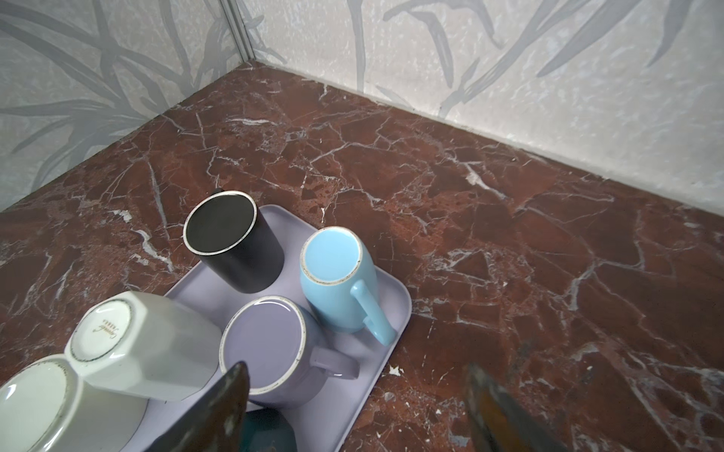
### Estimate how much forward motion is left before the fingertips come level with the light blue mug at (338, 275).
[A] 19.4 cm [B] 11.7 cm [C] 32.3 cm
B

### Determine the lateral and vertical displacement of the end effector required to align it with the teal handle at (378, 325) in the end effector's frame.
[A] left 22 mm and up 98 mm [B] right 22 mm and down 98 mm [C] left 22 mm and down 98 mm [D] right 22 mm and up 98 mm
B

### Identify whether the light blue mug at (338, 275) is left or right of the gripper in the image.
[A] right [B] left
B

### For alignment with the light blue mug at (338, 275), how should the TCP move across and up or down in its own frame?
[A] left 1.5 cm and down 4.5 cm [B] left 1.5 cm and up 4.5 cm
A

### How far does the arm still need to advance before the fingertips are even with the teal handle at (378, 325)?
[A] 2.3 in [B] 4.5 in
B

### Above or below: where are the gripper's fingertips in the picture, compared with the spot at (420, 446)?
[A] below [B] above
B

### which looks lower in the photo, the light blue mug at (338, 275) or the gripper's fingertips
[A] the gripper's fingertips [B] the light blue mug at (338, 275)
A

